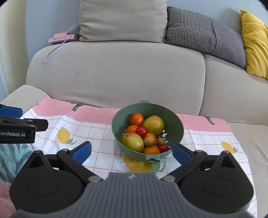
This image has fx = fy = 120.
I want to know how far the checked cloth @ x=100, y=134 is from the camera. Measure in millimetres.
~390 mm

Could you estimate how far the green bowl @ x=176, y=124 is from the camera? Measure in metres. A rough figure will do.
~0.36 m

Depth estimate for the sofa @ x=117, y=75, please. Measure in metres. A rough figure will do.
~0.49 m

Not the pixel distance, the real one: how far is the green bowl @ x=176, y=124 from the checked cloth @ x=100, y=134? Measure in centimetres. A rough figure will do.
~24 cm

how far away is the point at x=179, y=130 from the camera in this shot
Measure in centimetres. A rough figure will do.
~34 cm

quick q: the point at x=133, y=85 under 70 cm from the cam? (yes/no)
yes

